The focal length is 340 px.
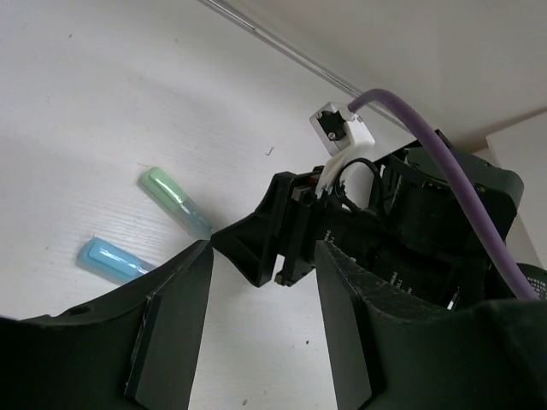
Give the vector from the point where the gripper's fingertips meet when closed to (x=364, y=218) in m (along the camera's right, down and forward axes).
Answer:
(0.072, -0.010, 0.099)

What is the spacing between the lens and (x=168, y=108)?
0.374 meters

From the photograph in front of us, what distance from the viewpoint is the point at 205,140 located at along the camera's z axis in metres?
0.391

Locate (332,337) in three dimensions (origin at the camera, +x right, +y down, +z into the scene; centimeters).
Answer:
(1.8, 4.0, 10.5)

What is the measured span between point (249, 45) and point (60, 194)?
34.4 centimetres

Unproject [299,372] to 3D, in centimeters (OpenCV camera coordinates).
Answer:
(2.6, 18.0, 36.8)

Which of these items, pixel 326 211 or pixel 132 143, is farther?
pixel 132 143

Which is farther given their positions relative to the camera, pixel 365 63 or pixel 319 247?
pixel 365 63

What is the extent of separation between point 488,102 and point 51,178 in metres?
0.791

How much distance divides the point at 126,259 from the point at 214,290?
94mm

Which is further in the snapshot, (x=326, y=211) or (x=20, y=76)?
(x=20, y=76)

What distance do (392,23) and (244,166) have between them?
353mm

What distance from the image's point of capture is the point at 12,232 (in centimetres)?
25.4

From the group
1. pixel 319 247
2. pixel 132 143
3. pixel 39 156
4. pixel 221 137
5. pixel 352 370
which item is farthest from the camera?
pixel 221 137

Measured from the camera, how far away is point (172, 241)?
328mm

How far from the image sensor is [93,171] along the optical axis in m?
0.304

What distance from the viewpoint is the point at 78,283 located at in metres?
0.269

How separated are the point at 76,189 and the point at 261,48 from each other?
0.351 meters

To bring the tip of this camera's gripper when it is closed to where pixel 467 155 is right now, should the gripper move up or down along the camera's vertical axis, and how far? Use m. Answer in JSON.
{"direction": "up", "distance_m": 0.050}

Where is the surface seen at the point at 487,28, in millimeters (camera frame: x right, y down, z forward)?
(340, -292, 532)

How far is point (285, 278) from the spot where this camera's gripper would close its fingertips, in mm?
137

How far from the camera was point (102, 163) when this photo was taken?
1.020 feet

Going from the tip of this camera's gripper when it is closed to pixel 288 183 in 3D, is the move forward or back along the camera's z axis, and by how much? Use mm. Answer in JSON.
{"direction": "forward", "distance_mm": 101}

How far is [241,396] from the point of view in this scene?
320 mm

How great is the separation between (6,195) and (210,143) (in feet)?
0.661

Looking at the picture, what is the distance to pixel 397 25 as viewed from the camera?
534 mm

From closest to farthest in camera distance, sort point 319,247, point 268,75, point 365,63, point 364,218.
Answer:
point 319,247 → point 364,218 → point 268,75 → point 365,63
